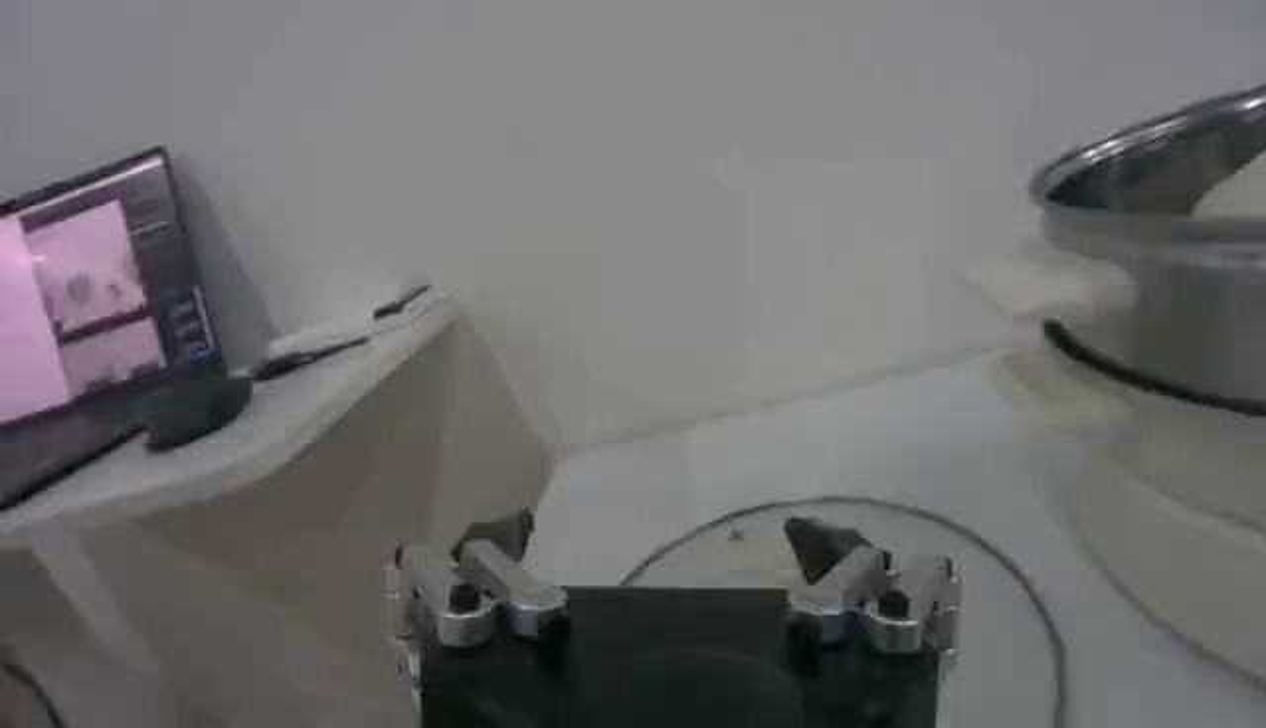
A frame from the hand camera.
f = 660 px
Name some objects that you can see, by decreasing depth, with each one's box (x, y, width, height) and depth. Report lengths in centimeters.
- laptop: [0, 148, 224, 360]; 70.7 cm
- white steamer pot: [969, 255, 297, 424]; 29.2 cm

